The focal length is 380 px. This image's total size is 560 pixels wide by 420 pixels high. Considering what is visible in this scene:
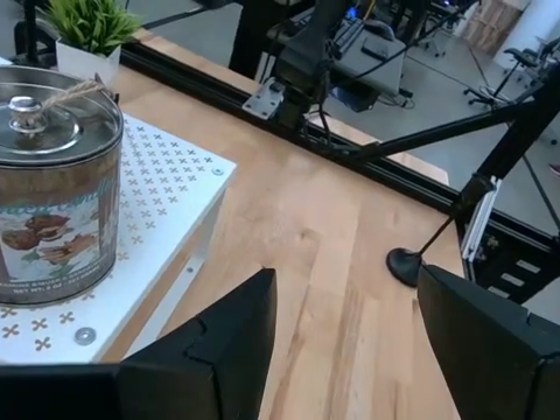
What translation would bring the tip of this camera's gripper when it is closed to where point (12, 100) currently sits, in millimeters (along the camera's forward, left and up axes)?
(57, 130, 66)

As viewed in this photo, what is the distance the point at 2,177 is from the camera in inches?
5.75

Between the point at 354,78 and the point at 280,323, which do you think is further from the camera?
the point at 354,78

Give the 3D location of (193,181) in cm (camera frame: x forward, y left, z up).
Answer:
(30.7, 6.8, 2.3)

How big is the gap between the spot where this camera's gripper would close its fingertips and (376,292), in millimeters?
391

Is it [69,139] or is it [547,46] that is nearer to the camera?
[69,139]

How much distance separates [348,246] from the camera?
52.6 cm

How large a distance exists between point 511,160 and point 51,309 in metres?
0.65

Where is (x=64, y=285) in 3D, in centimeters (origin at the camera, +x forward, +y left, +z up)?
(19.4, 10.6, -3.7)

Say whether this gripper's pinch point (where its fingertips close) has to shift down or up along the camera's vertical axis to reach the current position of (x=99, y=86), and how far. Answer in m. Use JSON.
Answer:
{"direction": "up", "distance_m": 0.081}

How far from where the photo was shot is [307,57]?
23.96 inches

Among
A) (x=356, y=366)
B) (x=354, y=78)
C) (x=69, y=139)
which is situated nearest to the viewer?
(x=69, y=139)

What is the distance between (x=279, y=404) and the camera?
0.33 m

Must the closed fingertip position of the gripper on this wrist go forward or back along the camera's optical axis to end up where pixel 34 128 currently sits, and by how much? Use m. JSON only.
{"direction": "forward", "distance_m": 0.051}

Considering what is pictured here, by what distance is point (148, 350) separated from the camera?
2.51 inches

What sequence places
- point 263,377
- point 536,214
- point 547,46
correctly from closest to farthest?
point 263,377 < point 536,214 < point 547,46

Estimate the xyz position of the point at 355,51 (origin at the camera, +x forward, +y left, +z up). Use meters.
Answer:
(1.059, -0.215, 0.448)

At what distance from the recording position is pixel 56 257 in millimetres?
180

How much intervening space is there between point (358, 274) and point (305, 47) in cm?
37.1

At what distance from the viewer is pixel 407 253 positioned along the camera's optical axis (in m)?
0.53

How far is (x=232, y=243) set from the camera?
46.0 centimetres

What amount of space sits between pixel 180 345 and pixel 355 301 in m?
0.41

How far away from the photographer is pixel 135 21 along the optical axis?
551 mm

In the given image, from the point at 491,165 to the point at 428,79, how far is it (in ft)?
13.77

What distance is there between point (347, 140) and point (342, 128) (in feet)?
0.25

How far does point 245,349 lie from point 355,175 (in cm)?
62.8

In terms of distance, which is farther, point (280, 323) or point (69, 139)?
point (280, 323)
